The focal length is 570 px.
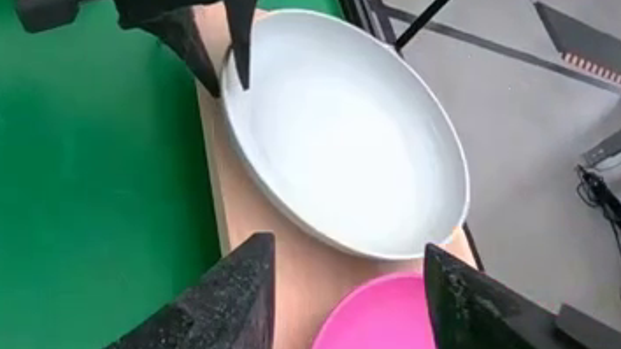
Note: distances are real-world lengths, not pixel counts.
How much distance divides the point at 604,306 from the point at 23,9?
222.5cm

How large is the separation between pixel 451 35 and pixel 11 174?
7.817ft

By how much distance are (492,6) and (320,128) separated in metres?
2.734

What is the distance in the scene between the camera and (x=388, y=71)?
0.440m

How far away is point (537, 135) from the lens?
244.0 cm

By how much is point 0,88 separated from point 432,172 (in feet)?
0.943

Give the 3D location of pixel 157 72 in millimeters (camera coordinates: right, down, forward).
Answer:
(-108, -71, 393)

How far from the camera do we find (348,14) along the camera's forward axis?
0.554 m

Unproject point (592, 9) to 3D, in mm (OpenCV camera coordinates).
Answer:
(1783, -1049, 3641)

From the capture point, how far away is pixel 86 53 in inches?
14.44

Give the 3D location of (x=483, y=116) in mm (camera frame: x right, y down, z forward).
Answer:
(679, -230, 2272)

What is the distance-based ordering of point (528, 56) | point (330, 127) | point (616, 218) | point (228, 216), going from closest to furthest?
point (228, 216), point (330, 127), point (616, 218), point (528, 56)

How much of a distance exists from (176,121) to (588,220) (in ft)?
7.517

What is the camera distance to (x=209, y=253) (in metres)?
0.345

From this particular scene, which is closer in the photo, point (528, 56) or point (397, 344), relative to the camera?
point (397, 344)

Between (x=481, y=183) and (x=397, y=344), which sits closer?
(x=397, y=344)

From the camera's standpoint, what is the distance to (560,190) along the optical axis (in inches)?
91.41

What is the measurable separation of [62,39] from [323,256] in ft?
0.719

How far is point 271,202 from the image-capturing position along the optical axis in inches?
12.69

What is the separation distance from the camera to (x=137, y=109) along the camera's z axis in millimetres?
368

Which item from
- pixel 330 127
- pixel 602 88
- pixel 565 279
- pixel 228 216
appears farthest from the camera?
pixel 602 88

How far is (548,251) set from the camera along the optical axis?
2059 mm

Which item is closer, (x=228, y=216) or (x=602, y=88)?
(x=228, y=216)
